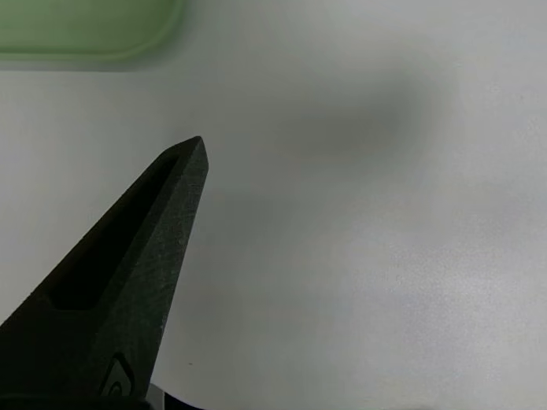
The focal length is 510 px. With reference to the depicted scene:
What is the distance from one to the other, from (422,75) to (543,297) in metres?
0.121

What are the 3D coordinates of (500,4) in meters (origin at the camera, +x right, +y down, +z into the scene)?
(0.104, -0.092, 0.217)

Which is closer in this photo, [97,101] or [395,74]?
[395,74]

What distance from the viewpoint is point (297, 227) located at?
0.246 meters

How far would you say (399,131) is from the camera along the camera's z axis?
0.232 meters

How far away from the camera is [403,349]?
0.804 feet

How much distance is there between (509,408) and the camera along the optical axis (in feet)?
0.788

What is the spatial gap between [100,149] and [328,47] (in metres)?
0.118

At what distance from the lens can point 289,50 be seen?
0.773ft

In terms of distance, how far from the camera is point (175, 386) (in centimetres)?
26.6

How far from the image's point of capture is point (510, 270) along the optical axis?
0.232 metres

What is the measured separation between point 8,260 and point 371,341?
18.0cm

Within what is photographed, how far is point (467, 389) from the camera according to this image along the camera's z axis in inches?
9.55

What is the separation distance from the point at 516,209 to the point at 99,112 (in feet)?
0.664

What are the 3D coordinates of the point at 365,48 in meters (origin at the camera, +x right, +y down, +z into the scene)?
(0.043, -0.073, 0.230)

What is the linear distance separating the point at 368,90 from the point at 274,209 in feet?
0.235

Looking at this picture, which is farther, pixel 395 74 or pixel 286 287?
pixel 286 287

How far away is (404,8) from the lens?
0.737ft

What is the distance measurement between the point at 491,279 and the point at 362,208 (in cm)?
7.1

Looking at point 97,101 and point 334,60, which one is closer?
point 334,60

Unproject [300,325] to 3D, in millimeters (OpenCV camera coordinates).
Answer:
(14, 58, 252)
